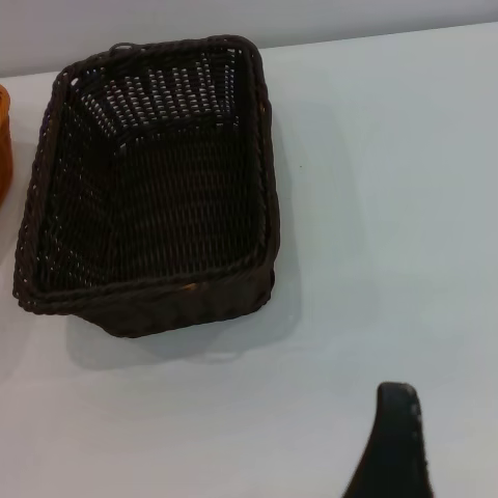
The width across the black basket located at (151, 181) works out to eight inches.
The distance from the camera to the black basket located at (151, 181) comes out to twenty-four inches.
